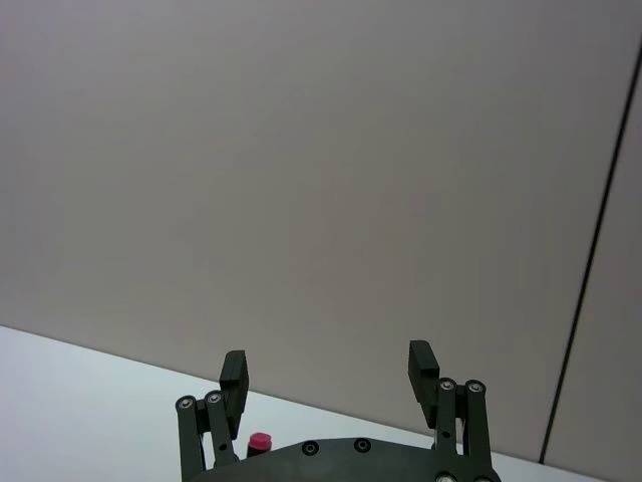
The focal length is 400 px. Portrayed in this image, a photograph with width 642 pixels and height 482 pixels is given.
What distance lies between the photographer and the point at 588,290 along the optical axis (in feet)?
1.129

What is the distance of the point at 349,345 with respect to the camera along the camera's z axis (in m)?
0.441

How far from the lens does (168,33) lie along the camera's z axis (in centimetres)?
39.6

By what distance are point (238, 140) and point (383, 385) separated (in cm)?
31.1

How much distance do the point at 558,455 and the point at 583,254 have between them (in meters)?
0.219

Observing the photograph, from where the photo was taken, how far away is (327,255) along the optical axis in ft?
1.366

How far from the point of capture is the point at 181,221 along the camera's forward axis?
463 millimetres

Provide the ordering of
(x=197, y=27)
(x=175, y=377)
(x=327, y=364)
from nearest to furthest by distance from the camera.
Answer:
1. (x=197, y=27)
2. (x=327, y=364)
3. (x=175, y=377)

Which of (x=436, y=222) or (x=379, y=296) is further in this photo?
(x=379, y=296)

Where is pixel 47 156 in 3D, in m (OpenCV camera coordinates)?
(-0.344, -0.108, 0.497)

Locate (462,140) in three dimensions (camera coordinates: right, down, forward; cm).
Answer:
(12.5, -8.8, 34.0)

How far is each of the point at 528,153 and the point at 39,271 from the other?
0.642 meters

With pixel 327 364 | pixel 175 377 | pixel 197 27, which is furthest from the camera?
pixel 175 377

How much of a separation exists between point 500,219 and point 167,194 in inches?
14.02

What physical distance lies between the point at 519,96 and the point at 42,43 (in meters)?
0.504

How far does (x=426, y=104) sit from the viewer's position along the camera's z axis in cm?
34.1

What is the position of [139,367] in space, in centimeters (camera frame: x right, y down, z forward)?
(-24.8, 17.4, 54.5)

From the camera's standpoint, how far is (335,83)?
0.360 m

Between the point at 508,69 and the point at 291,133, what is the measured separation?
0.196 meters

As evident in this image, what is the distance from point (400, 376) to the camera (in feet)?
1.418

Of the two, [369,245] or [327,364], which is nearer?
[369,245]

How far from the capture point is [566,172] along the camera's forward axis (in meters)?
0.322

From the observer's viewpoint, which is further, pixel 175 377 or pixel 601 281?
pixel 175 377
